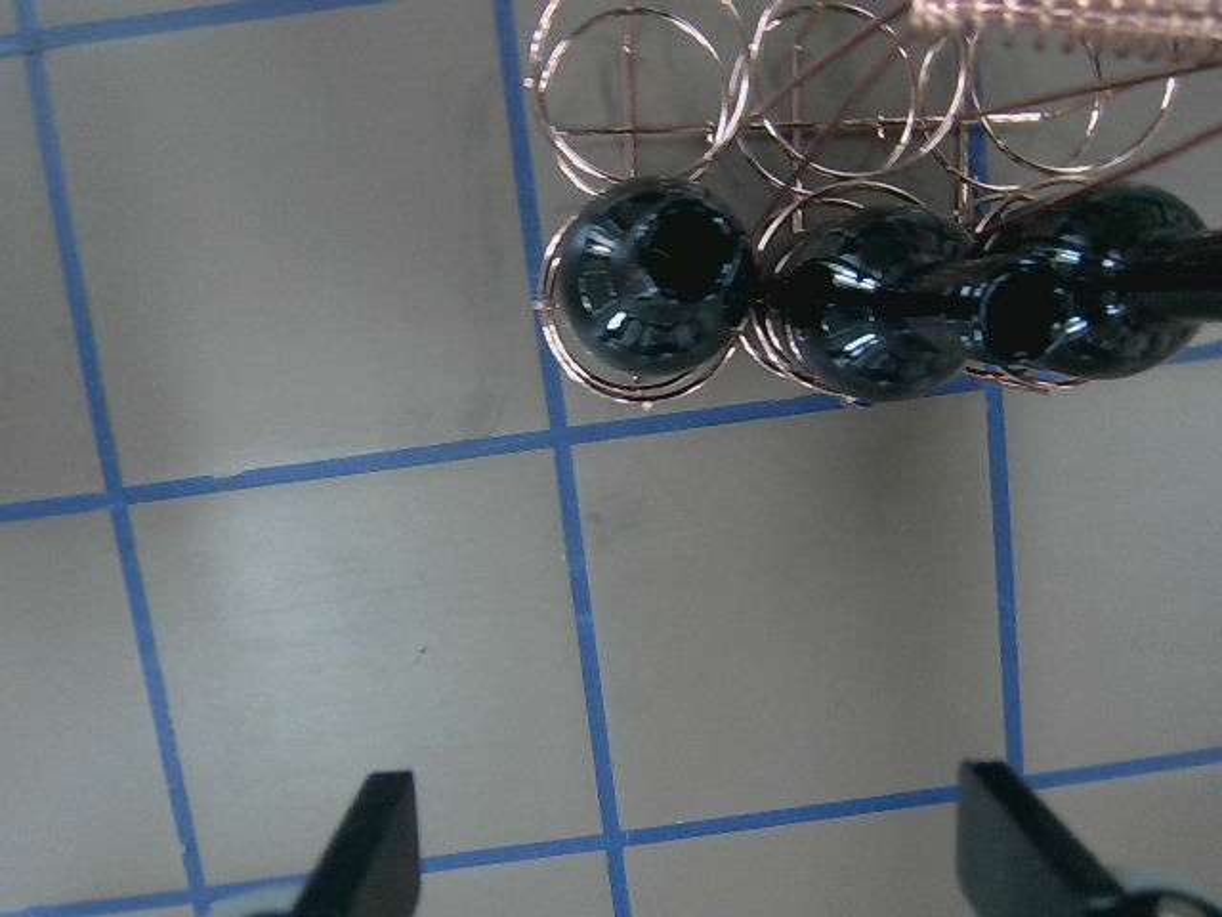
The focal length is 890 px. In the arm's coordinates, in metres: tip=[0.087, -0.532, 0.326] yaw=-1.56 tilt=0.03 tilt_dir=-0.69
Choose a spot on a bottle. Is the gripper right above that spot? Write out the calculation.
Bottle: at (684, 306)
Where the gripper would land: (628, 507)
Offset right in the image: about 0.016 m
Offset up in the image: about 0.096 m
Image right, in the arm's axes = (cos(yaw), sin(yaw)) = (cos(-1.56), sin(-1.56)) = (0.011, -1.000)
Image up, in the arm's axes = (-sin(yaw), cos(yaw)) = (1.000, 0.011)
Move = offset right * image right + offset up * image up = 0.016 * (0.011, -1.000) + 0.096 * (1.000, 0.011) = (0.096, -0.015) m
Goal = tip + move = (0.087, -0.532) + (0.096, -0.015) = (0.183, -0.547) m
Distance to move = sqrt(0.096^2 + (-0.015)^2) = 0.097 m
Lined up (within 0.02 m)? 0.097 >= 0.02, so no
